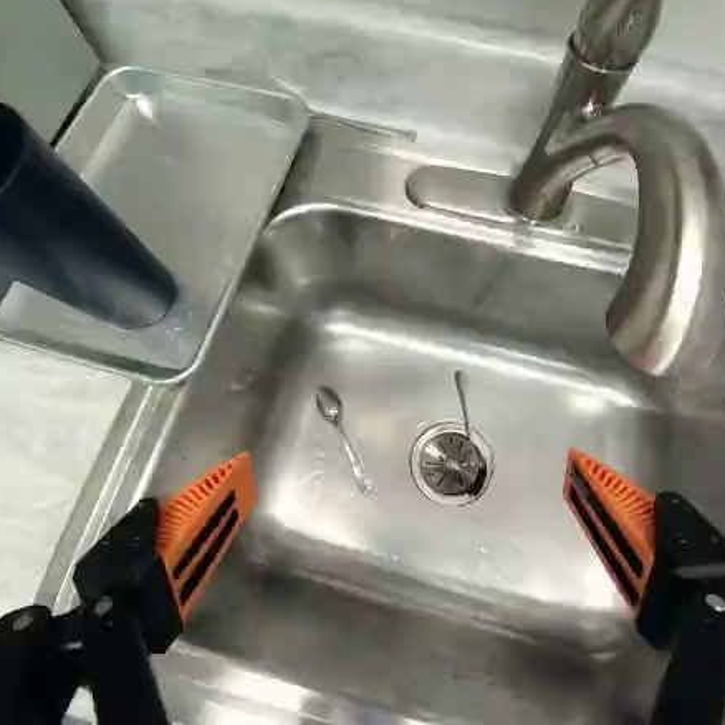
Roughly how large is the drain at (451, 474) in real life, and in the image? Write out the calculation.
Actual span ≈ 10.9 cm
Opposite edges: (451, 422), (451, 504)
Span in the image = 504 − 422 = 82 px
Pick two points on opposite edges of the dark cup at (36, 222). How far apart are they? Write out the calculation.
Actual span ≈ 8.0 cm
Opposite edges: (10, 276), (65, 165)
Span in the image = √((65 − 10)² + (276 − 165)²) = 124 px
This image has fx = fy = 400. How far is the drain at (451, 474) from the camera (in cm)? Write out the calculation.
Distance from the camera = focal length × actual span ÷ span in the image = 400 × 10.9 ÷ 82 = 53.2 cm
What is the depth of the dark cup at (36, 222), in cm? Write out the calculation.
Distance from the camera = focal length × actual span ÷ span in the image = 400 × 8.0 ÷ 124 = 25.8 cm
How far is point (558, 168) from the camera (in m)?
0.308
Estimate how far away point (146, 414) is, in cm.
34.2
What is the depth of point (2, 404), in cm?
35.9
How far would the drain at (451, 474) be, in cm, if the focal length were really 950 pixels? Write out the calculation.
Distance from the camera = focal length × actual span ÷ span in the image = 950 × 10.9 ÷ 82 = 126.3 cm
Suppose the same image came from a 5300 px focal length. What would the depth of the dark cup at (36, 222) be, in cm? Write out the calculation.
Distance from the camera = focal length × actual span ÷ span in the image = 5300 × 8.0 ÷ 124 = 341.9 cm
